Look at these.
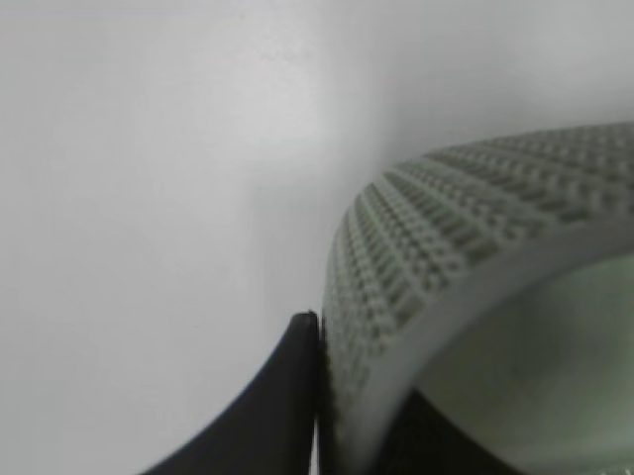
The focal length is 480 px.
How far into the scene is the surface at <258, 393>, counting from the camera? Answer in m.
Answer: 0.082
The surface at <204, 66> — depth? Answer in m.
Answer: 0.214
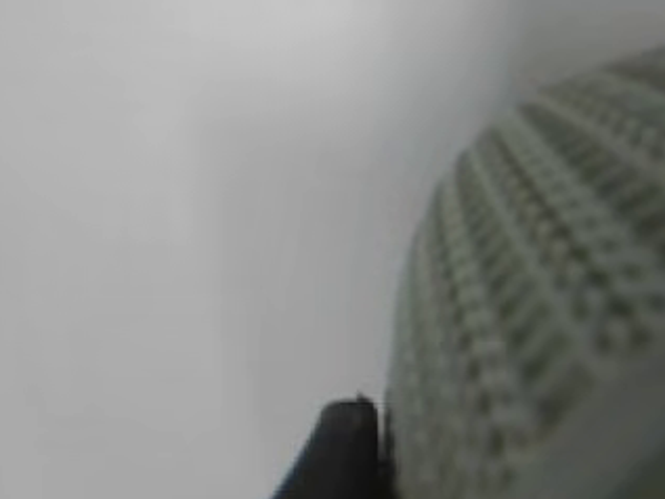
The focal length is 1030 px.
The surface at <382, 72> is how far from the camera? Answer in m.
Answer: 0.213
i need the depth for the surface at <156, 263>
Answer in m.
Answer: 0.234
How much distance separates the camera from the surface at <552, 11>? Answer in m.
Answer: 0.203
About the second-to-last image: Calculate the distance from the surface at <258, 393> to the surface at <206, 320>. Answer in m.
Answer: 0.170
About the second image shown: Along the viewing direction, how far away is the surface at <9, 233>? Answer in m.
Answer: 0.238
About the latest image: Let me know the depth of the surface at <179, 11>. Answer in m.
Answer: 0.217
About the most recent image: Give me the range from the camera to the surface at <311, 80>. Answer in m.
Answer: 0.216
